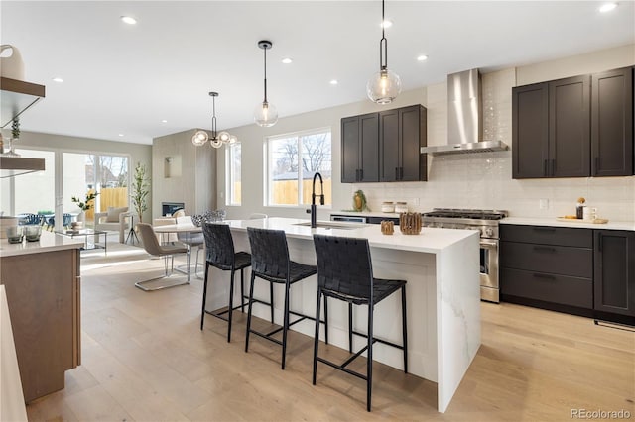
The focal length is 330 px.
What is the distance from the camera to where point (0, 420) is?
40.9 inches

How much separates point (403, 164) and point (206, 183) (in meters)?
5.09

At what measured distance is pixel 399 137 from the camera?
4695 millimetres

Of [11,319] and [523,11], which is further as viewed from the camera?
[523,11]

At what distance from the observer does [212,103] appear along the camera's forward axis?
18.6ft

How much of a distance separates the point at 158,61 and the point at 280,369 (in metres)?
3.60

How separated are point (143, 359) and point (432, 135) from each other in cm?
426

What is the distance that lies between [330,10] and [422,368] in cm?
287

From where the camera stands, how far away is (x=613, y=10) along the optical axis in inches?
111

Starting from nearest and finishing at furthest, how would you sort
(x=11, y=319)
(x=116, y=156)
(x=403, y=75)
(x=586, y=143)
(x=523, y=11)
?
(x=11, y=319) < (x=523, y=11) < (x=586, y=143) < (x=403, y=75) < (x=116, y=156)

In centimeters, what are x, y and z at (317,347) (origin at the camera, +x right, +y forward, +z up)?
(0, 210, -86)

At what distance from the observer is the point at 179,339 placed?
9.24 feet

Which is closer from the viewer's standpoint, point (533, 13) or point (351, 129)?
point (533, 13)

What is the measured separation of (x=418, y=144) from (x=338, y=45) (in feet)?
5.90

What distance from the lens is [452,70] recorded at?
4.16 meters

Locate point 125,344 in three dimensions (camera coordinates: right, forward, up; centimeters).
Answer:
(-158, 273, -110)

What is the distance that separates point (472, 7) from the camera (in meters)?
2.75

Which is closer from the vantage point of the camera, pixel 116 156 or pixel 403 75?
pixel 403 75

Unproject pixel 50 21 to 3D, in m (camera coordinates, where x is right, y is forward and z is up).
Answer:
(-2.38, 2.96, 1.69)

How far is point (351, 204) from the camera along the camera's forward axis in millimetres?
5613

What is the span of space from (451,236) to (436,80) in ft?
9.82

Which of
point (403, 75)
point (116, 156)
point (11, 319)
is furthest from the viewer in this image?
point (116, 156)

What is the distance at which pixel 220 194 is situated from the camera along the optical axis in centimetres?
815
